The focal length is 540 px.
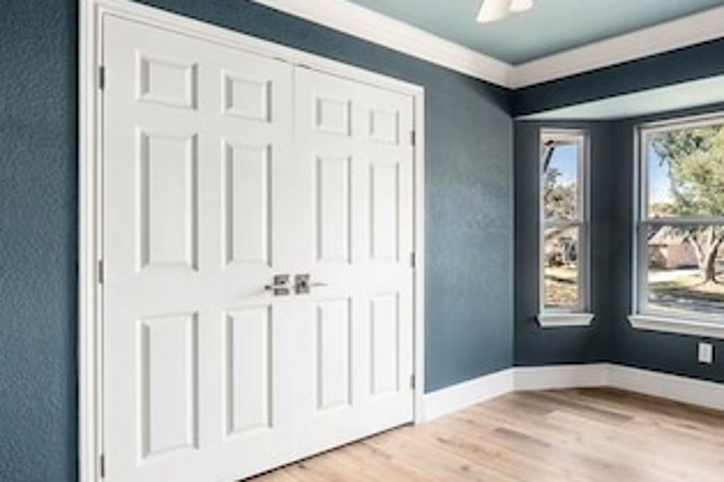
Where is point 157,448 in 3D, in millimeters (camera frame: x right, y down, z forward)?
(-817, 912, 2694)

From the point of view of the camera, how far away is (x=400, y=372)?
348 cm

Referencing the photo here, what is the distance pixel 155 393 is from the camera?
2685 millimetres

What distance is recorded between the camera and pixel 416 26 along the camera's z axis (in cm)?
338

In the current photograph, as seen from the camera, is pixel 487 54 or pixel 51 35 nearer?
pixel 51 35

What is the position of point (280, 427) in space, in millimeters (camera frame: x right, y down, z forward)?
(-357, 972, 3014)

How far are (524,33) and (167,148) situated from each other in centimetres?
217

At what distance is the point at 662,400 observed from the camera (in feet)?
11.4

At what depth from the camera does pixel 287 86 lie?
3004 mm

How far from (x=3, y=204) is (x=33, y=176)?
0.45 ft

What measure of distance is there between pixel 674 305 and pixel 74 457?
144 inches

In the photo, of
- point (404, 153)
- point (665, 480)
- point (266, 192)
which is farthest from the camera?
point (404, 153)

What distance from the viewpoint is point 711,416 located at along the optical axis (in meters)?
3.08

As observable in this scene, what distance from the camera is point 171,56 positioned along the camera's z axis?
2713 mm

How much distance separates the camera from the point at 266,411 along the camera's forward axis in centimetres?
298

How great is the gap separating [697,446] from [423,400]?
1709 millimetres

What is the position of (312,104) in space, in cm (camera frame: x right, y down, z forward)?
(-21, -74, 310)

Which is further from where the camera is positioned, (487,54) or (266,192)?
(487,54)

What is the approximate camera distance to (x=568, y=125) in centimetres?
400

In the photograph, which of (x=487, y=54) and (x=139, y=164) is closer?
(x=139, y=164)

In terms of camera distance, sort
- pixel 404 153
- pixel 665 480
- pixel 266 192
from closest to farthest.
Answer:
pixel 665 480 < pixel 266 192 < pixel 404 153

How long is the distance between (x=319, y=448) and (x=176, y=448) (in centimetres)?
75

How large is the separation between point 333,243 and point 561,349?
6.78 ft
